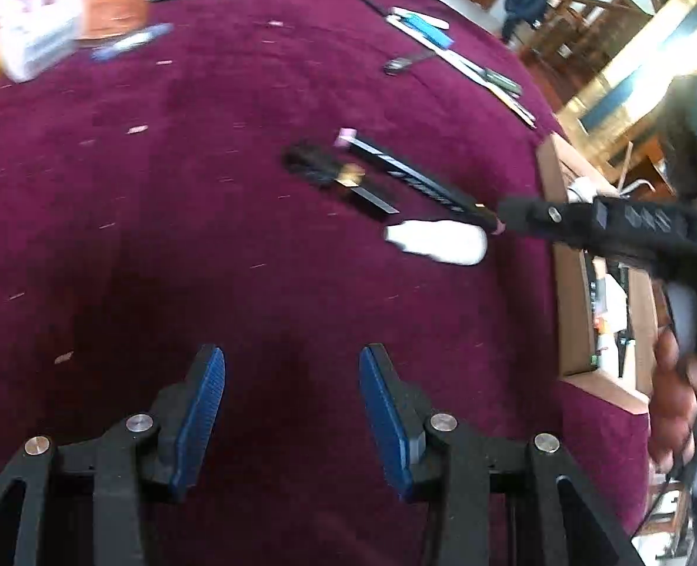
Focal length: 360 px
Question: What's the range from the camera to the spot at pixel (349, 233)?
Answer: Approximately 21.0 cm.

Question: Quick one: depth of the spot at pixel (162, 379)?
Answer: Approximately 13.5 cm.

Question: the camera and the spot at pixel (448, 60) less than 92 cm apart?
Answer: Yes.

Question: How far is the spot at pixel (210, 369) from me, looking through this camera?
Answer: Approximately 9.7 cm.

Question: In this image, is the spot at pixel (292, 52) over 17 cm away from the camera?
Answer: Yes.

